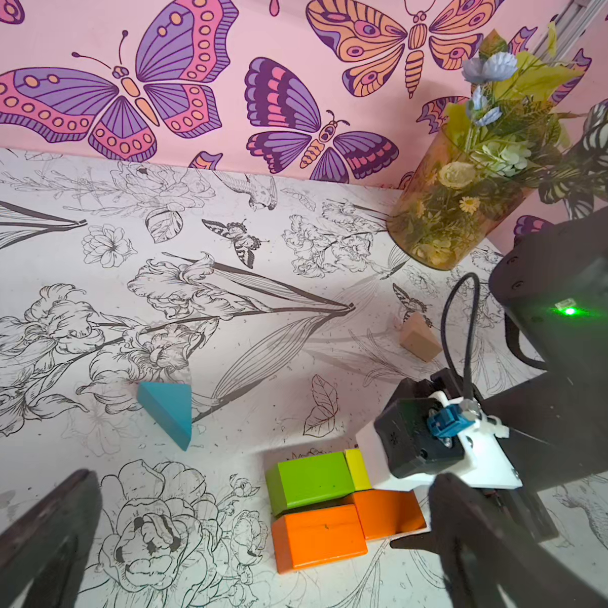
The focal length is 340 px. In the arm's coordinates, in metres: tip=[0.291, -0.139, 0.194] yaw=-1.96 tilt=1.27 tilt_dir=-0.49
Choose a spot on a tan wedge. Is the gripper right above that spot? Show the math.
Tan wedge: pixel (421, 336)
Going straight down, the gripper lands at: (177, 589)
Offset right in the picture ≈ 0.249 m
Offset up in the picture ≈ 0.234 m
Picture right, in the arm's axes = (cos(yaw), sin(yaw)) = (cos(-1.96), sin(-1.96)) = (-0.379, -0.925)
Picture up, in the arm's axes = (-sin(yaw), cos(yaw)) = (0.925, -0.379)
Move = offset right × picture right + offset up × picture up = 0.249 × (-0.379, -0.925) + 0.234 × (0.925, -0.379) = (0.122, -0.319) m
New position = tip + move = (0.291, -0.139) + (0.122, -0.319) = (0.413, -0.458) m
Distance to move = √(0.122² + (-0.319)²) = 0.342 m
Lined up (within 0.02 m)? 0.342 ≥ 0.02, so no
